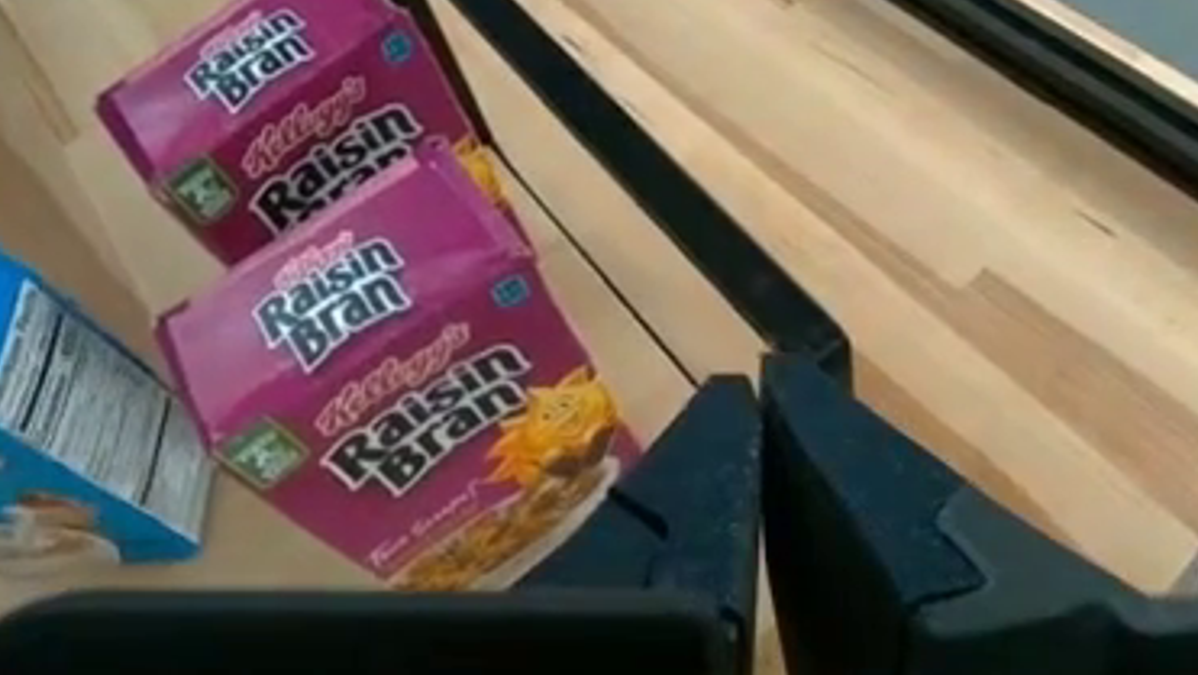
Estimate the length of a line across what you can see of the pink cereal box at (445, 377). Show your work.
Actual size ≈ 7.1 cm
Edges: (262, 496), (555, 307)
Apparent size = √((555 − 262)² + (496 − 307)²) = 349 px
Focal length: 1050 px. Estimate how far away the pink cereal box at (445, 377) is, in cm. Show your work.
Distance from the camera = focal length × actual size ÷ apparent size = 1050 × 7.1 ÷ 349 = 21.4 cm
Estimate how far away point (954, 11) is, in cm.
42.5
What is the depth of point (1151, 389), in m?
0.339
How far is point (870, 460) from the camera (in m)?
0.079
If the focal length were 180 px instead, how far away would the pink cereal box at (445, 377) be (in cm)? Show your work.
Distance from the camera = focal length × actual size ÷ apparent size = 180 × 7.1 ÷ 349 = 3.7 cm
